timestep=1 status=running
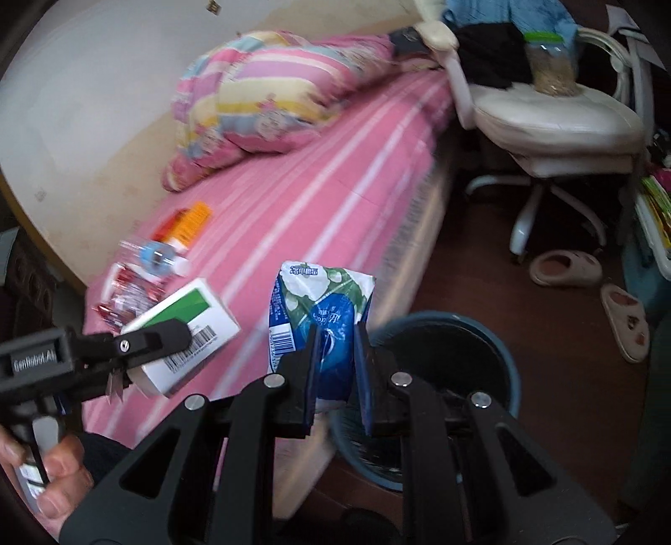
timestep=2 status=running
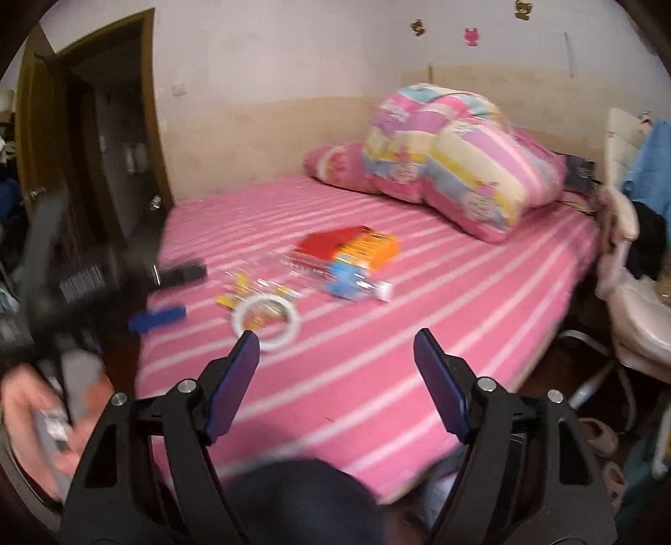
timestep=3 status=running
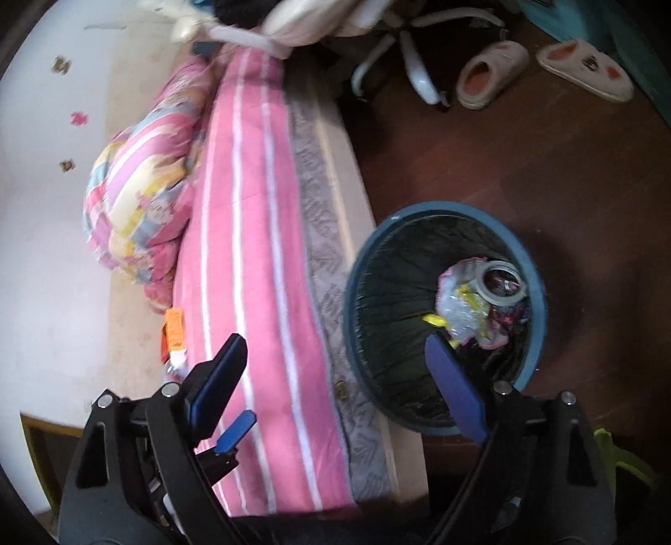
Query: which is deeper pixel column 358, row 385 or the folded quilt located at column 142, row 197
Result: the folded quilt located at column 142, row 197
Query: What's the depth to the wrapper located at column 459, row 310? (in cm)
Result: 44.0 centimetres
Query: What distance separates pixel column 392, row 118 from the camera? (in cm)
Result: 72.4 centimetres
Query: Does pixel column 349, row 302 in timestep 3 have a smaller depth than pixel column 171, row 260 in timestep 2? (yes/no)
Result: yes
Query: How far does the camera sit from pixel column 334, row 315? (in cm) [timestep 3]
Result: 39.3 centimetres
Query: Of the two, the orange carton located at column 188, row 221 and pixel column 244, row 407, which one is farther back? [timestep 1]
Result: the orange carton located at column 188, row 221
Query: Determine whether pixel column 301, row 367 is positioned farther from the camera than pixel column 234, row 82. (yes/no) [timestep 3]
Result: no
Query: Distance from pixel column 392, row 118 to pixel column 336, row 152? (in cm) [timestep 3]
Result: 31.5 centimetres
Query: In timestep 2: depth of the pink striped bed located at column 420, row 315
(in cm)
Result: 40.6 centimetres
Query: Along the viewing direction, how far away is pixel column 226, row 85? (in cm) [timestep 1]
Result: 55.0 centimetres
